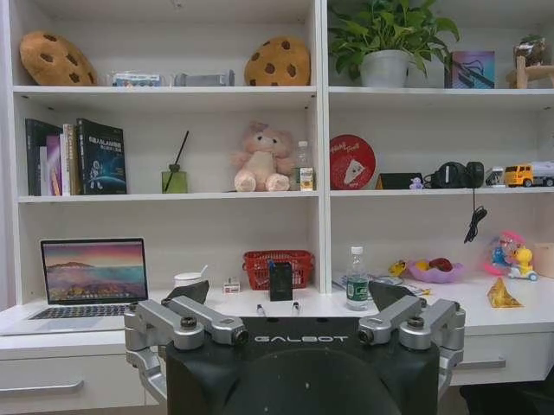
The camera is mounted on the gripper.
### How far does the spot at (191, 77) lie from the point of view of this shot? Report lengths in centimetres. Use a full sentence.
The camera is separated from the spot at (191, 77) by 108.9 centimetres.

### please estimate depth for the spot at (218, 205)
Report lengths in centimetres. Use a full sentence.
Relative to the camera, the spot at (218, 205) sits at a depth of 126.7 centimetres.

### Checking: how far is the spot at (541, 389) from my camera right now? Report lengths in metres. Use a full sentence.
From where the picture was taken, the spot at (541, 389) is about 0.816 metres away.

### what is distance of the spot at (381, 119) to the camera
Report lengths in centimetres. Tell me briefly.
The depth of the spot at (381, 119) is 130.8 centimetres.

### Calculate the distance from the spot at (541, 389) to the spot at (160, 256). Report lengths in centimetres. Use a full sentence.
The direct distance between the spot at (541, 389) and the spot at (160, 256) works out to 118.2 centimetres.

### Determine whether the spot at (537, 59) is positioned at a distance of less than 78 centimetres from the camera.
no

